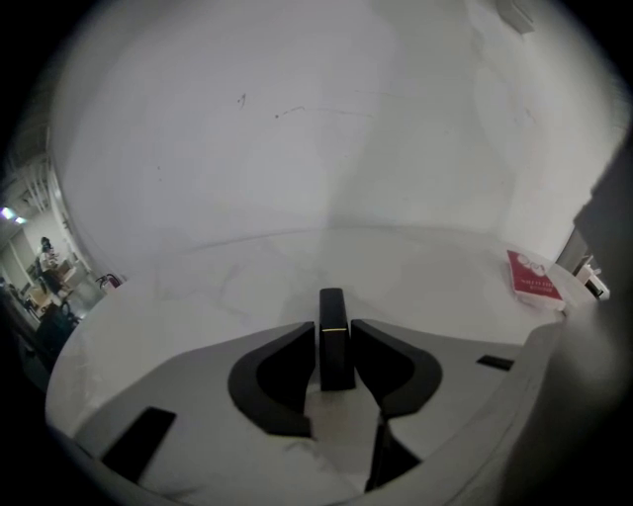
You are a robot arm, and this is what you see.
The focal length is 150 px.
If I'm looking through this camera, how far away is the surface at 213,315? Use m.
~0.109 meters
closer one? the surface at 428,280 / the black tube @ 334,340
the black tube @ 334,340
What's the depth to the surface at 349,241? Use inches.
~8.1 inches
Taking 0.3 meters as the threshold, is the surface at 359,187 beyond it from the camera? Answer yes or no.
no
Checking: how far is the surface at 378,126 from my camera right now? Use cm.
~16.4 centimeters
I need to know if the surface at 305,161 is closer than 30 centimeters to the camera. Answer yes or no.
yes
